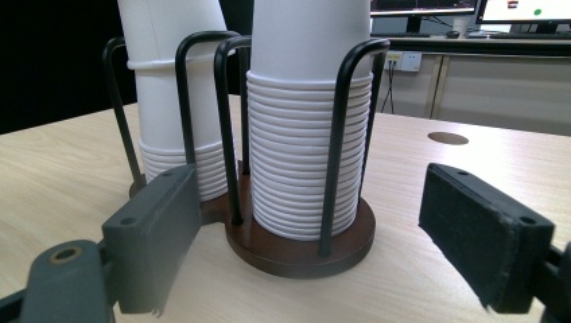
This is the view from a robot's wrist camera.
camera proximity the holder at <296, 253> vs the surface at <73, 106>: the holder at <296, 253>
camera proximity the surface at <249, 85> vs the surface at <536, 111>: the surface at <249, 85>
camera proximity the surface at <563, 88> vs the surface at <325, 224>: the surface at <325, 224>
